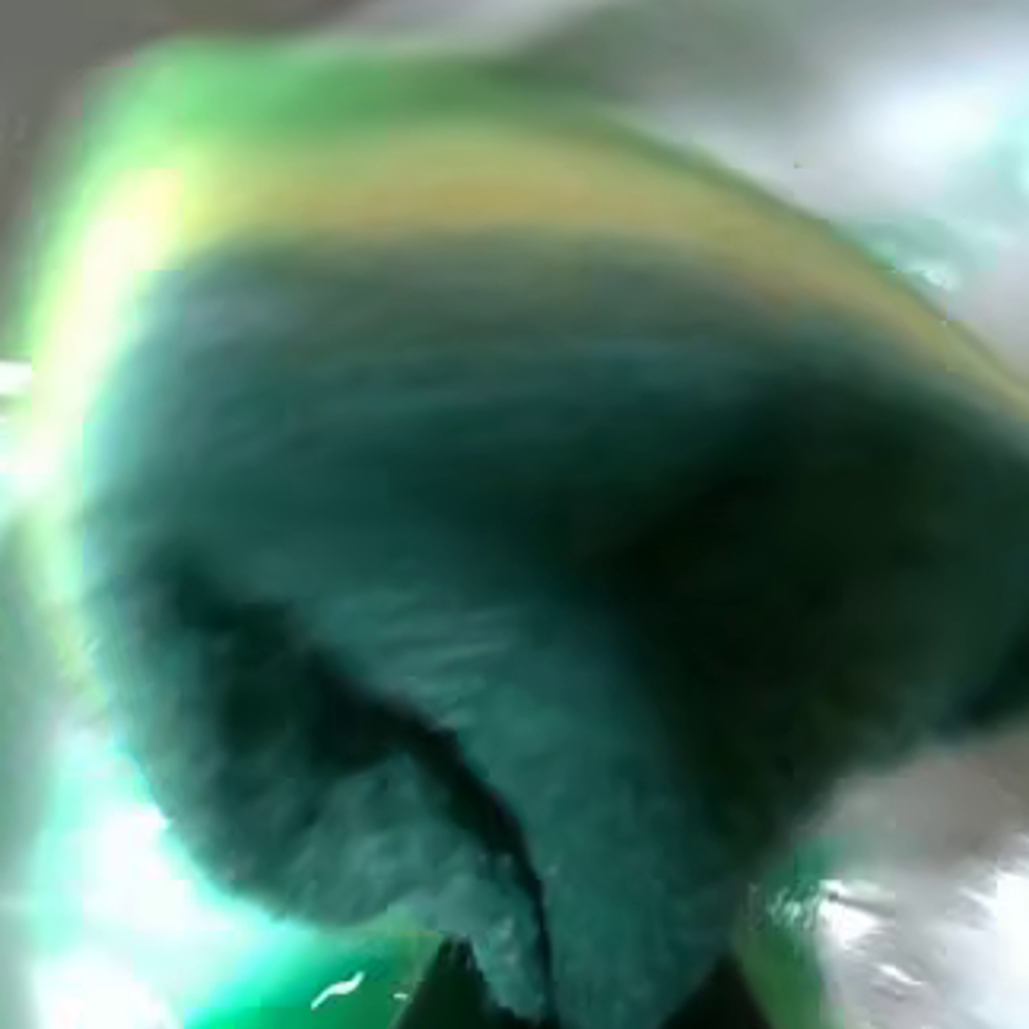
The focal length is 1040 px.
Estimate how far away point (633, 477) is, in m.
0.08
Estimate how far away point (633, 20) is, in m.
0.07
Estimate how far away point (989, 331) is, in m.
0.08
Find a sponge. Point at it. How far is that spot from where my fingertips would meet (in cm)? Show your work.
Where the fingertips would meet: at (583, 904), depth: about 9.5 cm
Sponge: at (649, 484), depth: about 8.4 cm
Forward = object depth - fingertip depth = 8.4 - 9.5 = -1.1 cm
Right of the fingertips: about 0.5 cm
Down from the fingertips: about -3.8 cm
Total distance = sqrt(forward^2 + right^2 + down^2) = sqrt((-1.1)^2 + 0.5^2 + (-3.8)^2) = 4.0 cm
